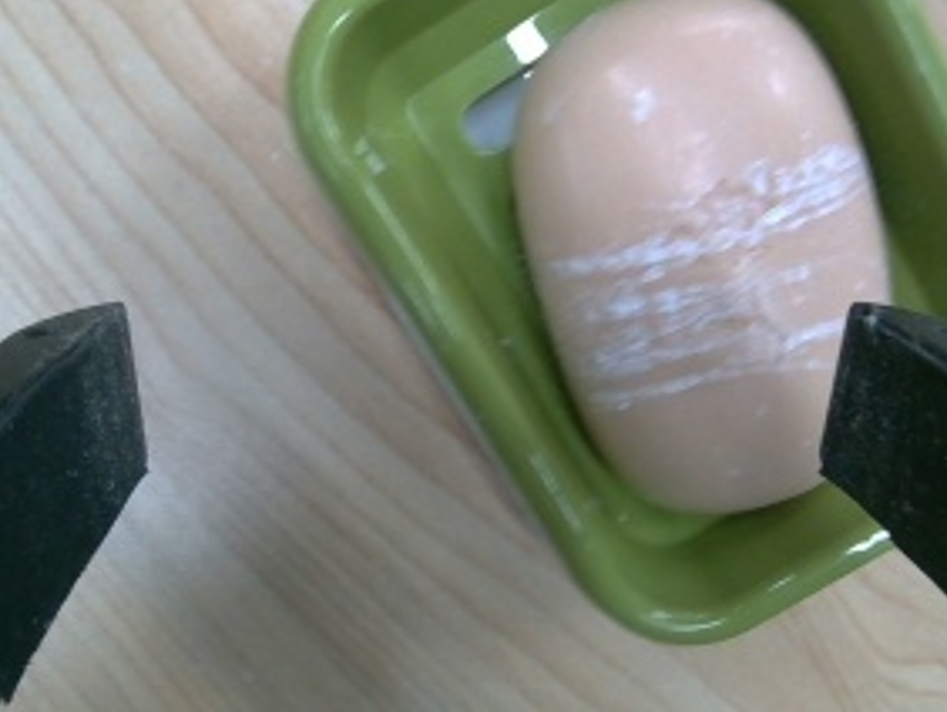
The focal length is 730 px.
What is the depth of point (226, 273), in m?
0.152
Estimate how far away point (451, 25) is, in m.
0.134
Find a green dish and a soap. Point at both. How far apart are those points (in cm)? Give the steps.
Green dish: pixel (404, 45), depth ≈ 13.3 cm
Soap: pixel (696, 209), depth ≈ 11.9 cm
Offset across the image ≈ 5.8 cm
Depth offset = 13.3 - 11.9 = 1.4 cm
Total distance = √(offset across the image² + depth offset²) = √(5.8² + 1.4²) = 6.0 cm
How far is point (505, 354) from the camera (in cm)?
13.3
